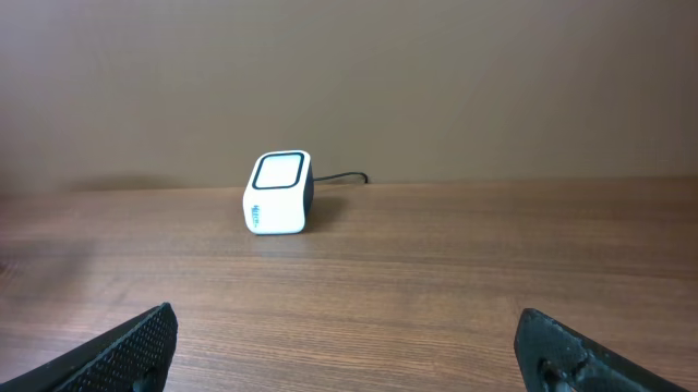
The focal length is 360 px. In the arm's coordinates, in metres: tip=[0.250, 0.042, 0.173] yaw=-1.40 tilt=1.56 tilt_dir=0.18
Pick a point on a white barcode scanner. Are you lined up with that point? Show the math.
White barcode scanner: pixel (277, 199)
Spot straight below the gripper: below the picture
Gap right in the picture ~ -0.115 m
Gap up in the picture ~ 0.373 m
Picture right, in the arm's axes = (cos(yaw), sin(yaw)) = (cos(-1.40), sin(-1.40)) = (0.170, -0.985)
Picture up, in the arm's axes = (-sin(yaw), cos(yaw)) = (0.985, 0.170)
Move = gap right * picture right + gap up * picture up = -0.115 * (0.170, -0.985) + 0.373 * (0.985, 0.170) = (0.348, 0.177) m
Goal = tip + move = (0.250, 0.042) + (0.348, 0.177) = (0.598, 0.219) m
Length of the move = sqrt(0.348**2 + 0.177**2) = 0.390 m
Lined up (within 0.02 m)? 0.390 >= 0.02, so no
